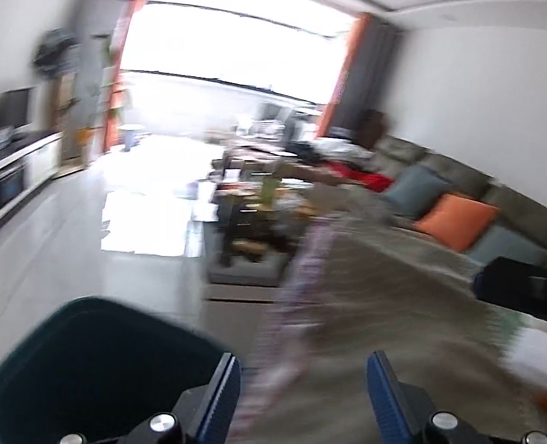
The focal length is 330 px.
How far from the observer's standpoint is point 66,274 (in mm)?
1297

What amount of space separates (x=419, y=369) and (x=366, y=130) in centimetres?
353.7

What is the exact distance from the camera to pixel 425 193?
2126 millimetres

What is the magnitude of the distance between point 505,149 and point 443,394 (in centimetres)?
249.8

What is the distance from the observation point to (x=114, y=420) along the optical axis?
0.880ft

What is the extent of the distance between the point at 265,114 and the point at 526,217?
3249 mm

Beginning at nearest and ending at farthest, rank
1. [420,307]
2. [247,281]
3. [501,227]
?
1. [420,307]
2. [247,281]
3. [501,227]

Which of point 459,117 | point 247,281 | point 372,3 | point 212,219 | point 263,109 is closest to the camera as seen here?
point 247,281

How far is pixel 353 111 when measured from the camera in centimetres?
358.8

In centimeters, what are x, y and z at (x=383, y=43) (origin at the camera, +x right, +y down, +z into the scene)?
(122.6, -220.2, 333.3)

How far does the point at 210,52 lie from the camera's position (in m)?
4.28

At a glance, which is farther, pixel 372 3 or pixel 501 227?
pixel 372 3

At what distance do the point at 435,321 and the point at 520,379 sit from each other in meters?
0.10

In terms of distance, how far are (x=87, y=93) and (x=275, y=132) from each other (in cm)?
227.3

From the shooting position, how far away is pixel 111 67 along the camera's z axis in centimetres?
265.5

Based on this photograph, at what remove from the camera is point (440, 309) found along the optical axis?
11.08 inches

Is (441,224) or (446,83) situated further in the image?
(446,83)

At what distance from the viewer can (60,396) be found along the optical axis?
0.22m

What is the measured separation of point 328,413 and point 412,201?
88.34 inches

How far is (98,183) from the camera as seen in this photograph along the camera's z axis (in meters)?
2.43

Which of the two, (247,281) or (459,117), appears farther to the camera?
(459,117)

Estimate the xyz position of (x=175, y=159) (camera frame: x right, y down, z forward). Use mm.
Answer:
(-1083, -709, 3462)

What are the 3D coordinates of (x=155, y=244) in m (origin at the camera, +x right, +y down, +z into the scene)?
(-0.663, 0.111, 1.752)
